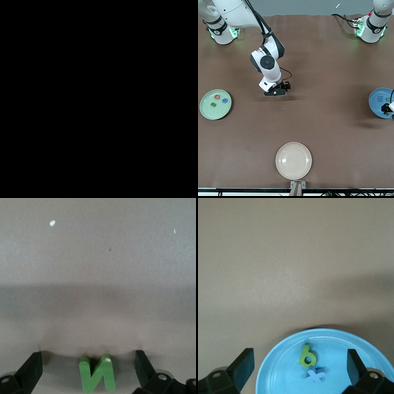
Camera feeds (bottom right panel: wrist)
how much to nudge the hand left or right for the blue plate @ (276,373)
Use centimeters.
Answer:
left by 4.1 centimeters
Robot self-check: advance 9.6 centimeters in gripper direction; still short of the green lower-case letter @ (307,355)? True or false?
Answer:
false
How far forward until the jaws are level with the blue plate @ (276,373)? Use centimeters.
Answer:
6.8 centimeters
